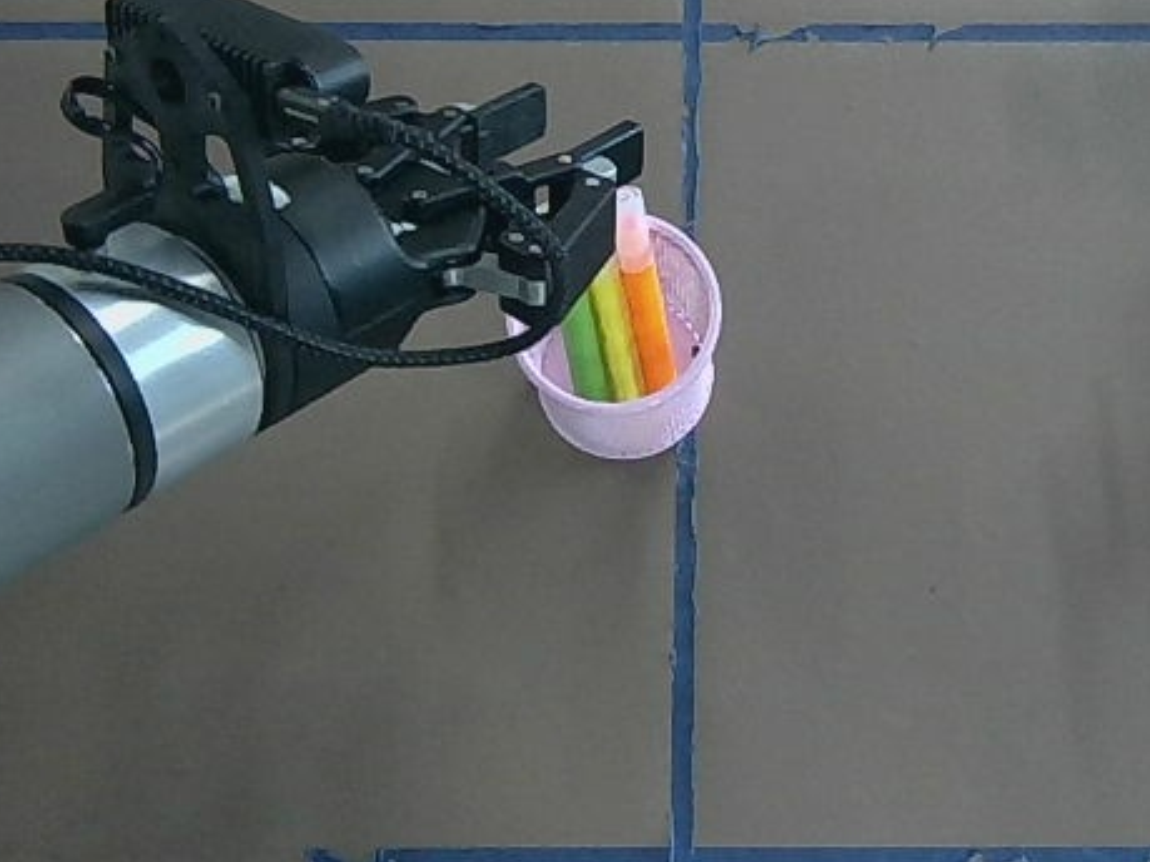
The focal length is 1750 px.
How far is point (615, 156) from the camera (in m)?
0.63
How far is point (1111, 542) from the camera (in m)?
0.81
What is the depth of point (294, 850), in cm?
75.9
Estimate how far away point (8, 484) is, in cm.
44.7
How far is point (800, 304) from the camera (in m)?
0.85
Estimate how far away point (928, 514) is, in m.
0.81
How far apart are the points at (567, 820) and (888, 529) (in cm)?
19.2
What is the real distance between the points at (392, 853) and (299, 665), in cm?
9.3
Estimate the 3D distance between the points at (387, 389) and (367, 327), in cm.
30.0
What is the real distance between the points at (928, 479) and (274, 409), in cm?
36.4
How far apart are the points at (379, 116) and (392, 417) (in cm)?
23.6
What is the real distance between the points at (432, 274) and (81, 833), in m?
0.37
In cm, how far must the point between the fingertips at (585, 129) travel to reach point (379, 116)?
7.7
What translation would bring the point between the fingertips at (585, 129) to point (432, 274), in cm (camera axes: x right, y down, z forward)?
-4.0, 5.3, -10.5
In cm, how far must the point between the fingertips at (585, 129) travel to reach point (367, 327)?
15.2
